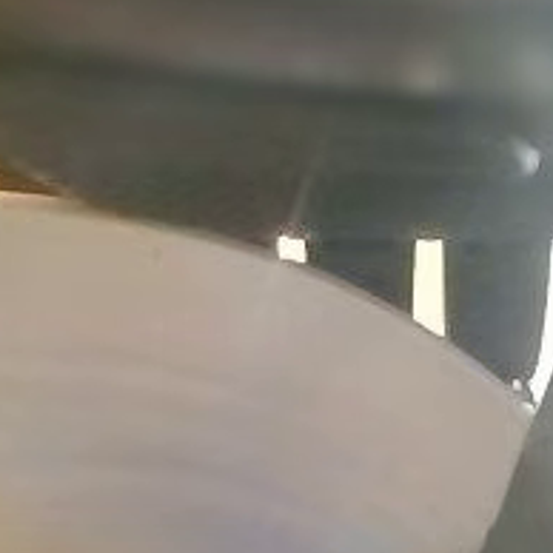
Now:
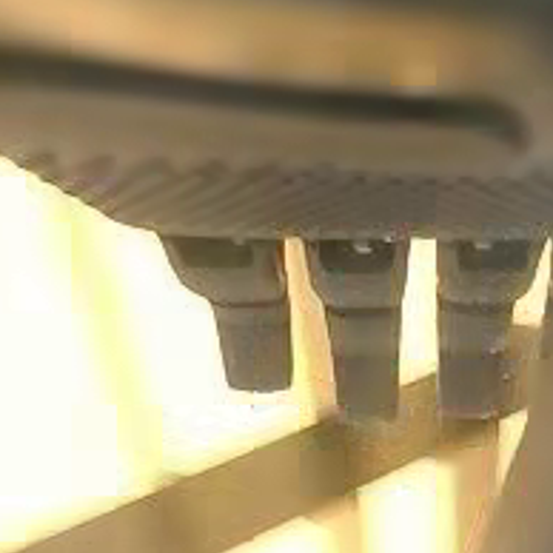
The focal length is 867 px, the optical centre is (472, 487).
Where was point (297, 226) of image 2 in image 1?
on the gripper
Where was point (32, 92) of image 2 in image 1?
on the gripper
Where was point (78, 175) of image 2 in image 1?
on the gripper
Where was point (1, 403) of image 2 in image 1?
out of view
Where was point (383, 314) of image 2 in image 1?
moved
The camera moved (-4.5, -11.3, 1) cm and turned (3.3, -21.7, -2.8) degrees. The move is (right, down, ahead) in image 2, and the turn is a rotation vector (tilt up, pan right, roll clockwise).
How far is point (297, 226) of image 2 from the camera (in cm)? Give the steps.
Match in image 1: it moves with the camera, so can't triangulate
Depth ≈ 8.5 cm
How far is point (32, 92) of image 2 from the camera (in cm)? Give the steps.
Match in image 1: it moves with the camera, so can't triangulate
Depth ≈ 5.5 cm
